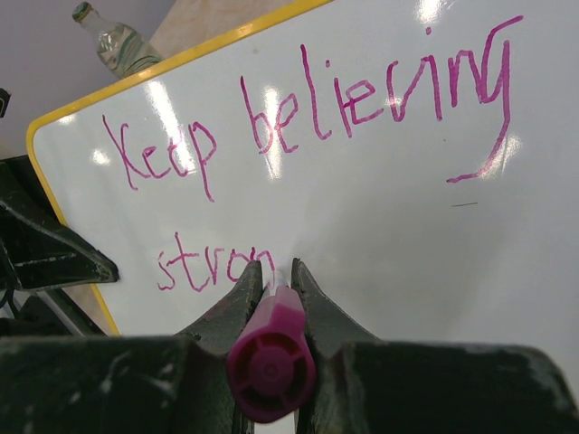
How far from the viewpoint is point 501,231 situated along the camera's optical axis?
6.42 inches

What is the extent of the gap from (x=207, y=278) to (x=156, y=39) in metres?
0.627

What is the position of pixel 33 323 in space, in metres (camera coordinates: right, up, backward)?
(-0.356, -0.144, -0.488)

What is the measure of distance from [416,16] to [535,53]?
0.048 m

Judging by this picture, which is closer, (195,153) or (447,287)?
(447,287)

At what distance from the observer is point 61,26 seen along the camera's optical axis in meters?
0.624

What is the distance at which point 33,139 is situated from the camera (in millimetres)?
255

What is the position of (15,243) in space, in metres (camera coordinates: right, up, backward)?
(-0.212, -0.018, -0.271)

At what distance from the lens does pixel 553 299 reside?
0.547 feet

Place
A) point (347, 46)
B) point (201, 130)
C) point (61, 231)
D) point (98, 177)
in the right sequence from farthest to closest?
1. point (61, 231)
2. point (98, 177)
3. point (201, 130)
4. point (347, 46)

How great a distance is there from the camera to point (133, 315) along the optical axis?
0.283 meters

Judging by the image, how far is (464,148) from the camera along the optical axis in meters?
0.156

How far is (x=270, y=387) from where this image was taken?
0.224 ft

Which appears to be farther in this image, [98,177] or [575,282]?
[98,177]

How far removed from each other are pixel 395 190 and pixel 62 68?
71.5 centimetres

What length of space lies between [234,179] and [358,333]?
143mm

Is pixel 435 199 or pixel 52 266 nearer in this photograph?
pixel 435 199

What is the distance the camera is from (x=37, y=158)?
26.0 centimetres

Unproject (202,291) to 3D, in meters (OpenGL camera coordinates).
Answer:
(-0.062, -0.050, -0.250)

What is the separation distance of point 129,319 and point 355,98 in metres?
0.243

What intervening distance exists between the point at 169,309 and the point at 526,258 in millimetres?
234

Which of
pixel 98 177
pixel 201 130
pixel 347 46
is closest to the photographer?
pixel 347 46

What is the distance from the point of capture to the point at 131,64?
47.9cm
